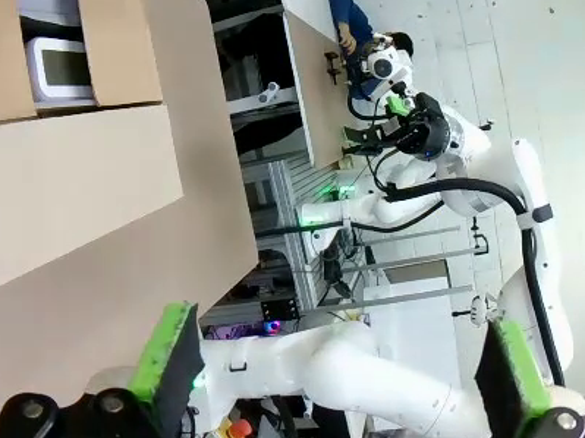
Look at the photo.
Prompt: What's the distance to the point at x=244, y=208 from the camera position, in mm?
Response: 1127 mm

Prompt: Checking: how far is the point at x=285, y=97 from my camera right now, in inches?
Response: 73.7 in

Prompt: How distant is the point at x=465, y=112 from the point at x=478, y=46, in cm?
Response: 44.1 cm

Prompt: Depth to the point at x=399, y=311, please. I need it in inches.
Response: 79.9 in

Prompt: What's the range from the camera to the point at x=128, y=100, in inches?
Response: 22.8 in

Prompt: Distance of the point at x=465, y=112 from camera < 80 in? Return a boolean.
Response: false

